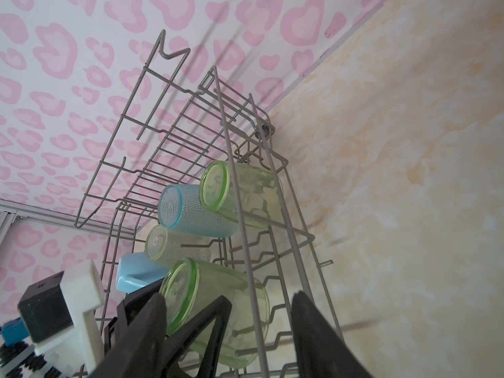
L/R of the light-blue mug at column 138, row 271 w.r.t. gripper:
left
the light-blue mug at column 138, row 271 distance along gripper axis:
0.26 m
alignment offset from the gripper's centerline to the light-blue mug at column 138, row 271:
0.17 m left, 0.27 m down
